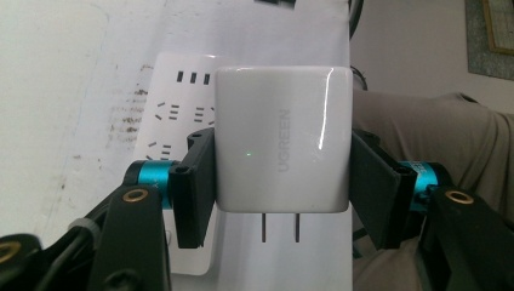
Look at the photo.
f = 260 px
Q: To push the power strip away from the white UGREEN wall charger, which side of the power strip does my hand go on, left or right, from the camera's view?
A: right
Q: If we keep only the pixel columns to the right of the power strip's center, is the white UGREEN wall charger's center kept?
A: yes
Q: If the power strip is ranked as more distant from the camera than the white UGREEN wall charger, is that ranking wrong or correct?
A: correct
Q: If a sonar at the camera pinged, whose echo would come back first, the power strip or the white UGREEN wall charger?
A: the white UGREEN wall charger
